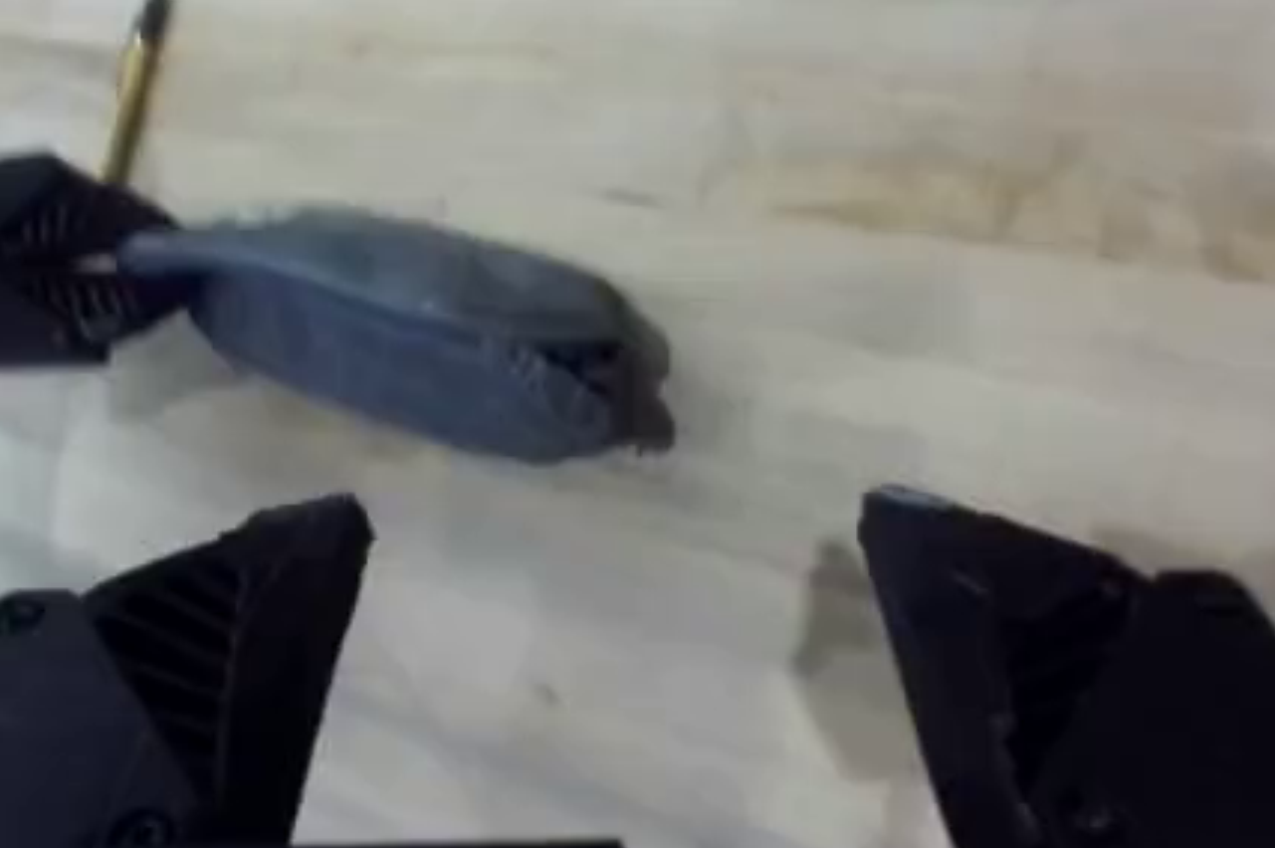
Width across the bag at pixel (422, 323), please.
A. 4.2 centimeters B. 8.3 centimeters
B. 8.3 centimeters
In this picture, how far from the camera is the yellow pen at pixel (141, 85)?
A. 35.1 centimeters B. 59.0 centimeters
B. 59.0 centimeters
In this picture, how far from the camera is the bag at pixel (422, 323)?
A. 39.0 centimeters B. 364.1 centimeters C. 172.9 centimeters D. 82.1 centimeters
A. 39.0 centimeters
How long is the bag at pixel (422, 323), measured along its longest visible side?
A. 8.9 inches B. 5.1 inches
A. 8.9 inches
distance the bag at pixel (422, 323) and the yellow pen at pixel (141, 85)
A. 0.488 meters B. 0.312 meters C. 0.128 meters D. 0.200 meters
B. 0.312 meters
